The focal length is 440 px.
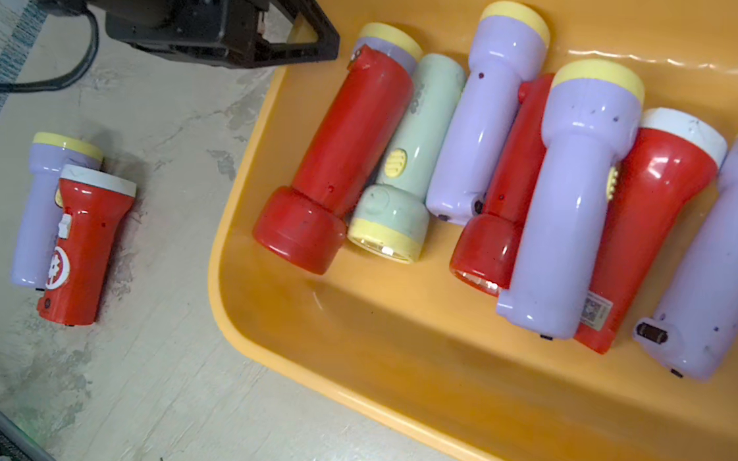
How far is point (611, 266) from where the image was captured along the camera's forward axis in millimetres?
202

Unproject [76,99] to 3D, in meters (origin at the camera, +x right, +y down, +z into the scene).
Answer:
(-0.277, -0.115, 0.521)

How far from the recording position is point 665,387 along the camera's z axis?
0.20 meters

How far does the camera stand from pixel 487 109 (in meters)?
0.26

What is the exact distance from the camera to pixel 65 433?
1.313 feet

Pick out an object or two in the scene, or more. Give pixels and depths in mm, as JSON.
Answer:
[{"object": "lilac flashlight", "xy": [43, 204], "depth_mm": 432}, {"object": "red flashlight", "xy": [88, 251], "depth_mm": 404}]

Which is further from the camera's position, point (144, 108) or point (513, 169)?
point (144, 108)

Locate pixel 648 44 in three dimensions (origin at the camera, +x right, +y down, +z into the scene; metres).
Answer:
(0.168, -0.105, 0.250)

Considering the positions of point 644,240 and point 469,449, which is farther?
point 644,240

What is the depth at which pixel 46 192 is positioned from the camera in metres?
0.43

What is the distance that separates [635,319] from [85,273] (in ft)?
1.34

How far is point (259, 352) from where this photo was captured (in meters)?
0.24

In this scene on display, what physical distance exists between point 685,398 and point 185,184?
15.63 inches

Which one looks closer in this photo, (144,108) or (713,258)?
(713,258)

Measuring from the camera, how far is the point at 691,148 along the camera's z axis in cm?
19.1

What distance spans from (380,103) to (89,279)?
283 millimetres

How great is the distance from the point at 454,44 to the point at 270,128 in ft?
0.46

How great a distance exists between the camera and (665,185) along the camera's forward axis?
0.20m
